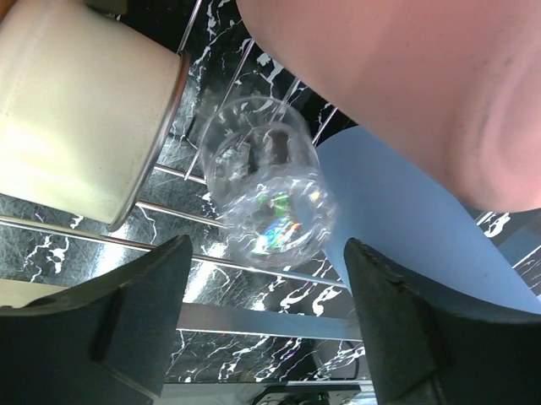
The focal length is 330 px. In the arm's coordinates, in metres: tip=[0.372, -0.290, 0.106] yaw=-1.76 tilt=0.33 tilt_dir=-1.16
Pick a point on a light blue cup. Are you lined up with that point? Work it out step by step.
Light blue cup: at (395, 208)
Where the gripper would land: (267, 248)
Error right in the image ≈ 0.061 m
Error up in the image ≈ 0.012 m
Image right, in the arm's axes = (cos(yaw), sin(yaw)) = (cos(-1.76), sin(-1.76)) = (-0.188, -0.982)
Image up, in the arm's axes = (-sin(yaw), cos(yaw)) = (0.982, -0.188)
Move = error right · image right + error up · image up = 0.061 · (-0.188, -0.982) + 0.012 · (0.982, -0.188) = (0.000, -0.062) m
New position = tip + move = (0.372, -0.290) + (0.000, -0.062) = (0.372, -0.352) m
Distance to move = √(0.000² + (-0.062)²) = 0.062 m
Lined up (within 0.02 m)? 0.062 ≥ 0.02, so no
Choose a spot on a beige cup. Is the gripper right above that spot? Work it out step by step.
Beige cup: at (90, 90)
Where the gripper would land: (267, 248)
Error right in the image ≈ -0.052 m
Error up in the image ≈ 0.075 m
Image right, in the arm's axes = (cos(yaw), sin(yaw)) = (cos(-1.76), sin(-1.76)) = (-0.188, -0.982)
Image up, in the arm's axes = (-sin(yaw), cos(yaw)) = (0.982, -0.188)
Move = error right · image right + error up · image up = -0.052 · (-0.188, -0.982) + 0.075 · (0.982, -0.188) = (0.083, 0.037) m
New position = tip + move = (0.372, -0.290) + (0.083, 0.037) = (0.455, -0.253) m
Distance to move = √(0.083² + 0.037²) = 0.091 m
Lined up (within 0.02 m)? 0.091 ≥ 0.02, so no
